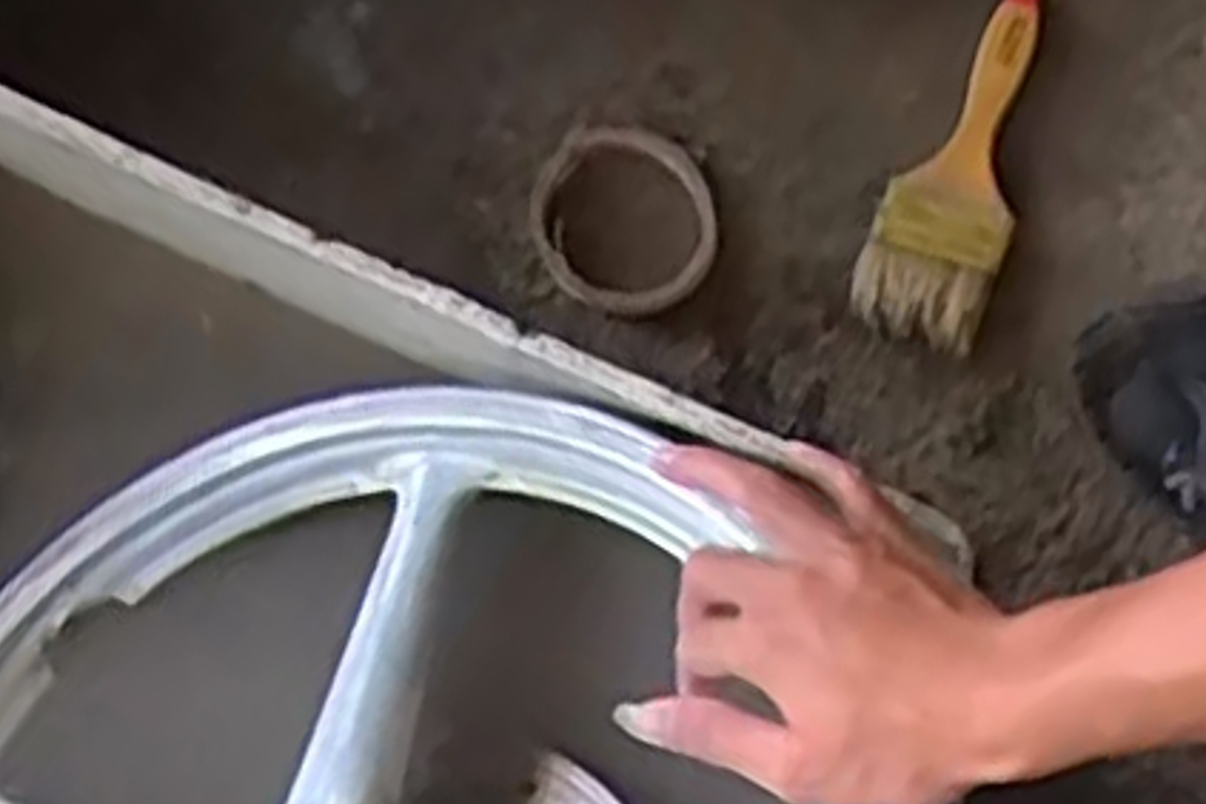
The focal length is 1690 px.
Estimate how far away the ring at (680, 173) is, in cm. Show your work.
Edge pixels: (626, 125), (626, 318)
True span ~ 8.7 cm
Apparent span = 318 - 125 = 193 px
Distance = focal length * true span / apparent span = 1690 * 8.7 / 193 = 76.2 cm
